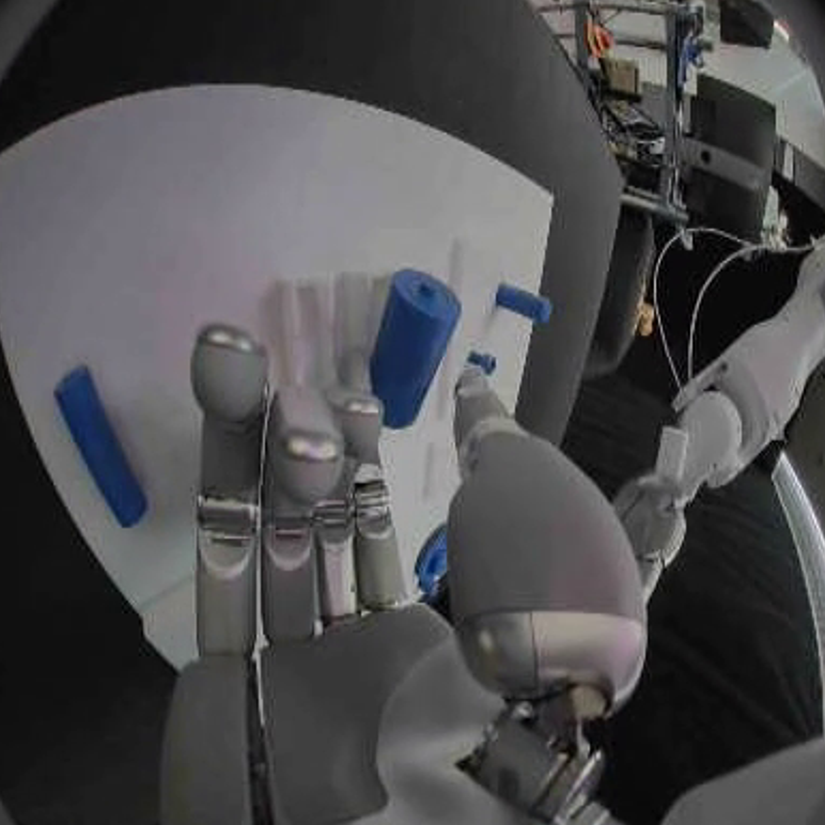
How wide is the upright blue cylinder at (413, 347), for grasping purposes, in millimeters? 31
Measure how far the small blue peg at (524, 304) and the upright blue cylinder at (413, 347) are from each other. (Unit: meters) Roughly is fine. 0.12
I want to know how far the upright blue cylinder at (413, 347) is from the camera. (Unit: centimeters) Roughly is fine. 12
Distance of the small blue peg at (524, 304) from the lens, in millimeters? 190
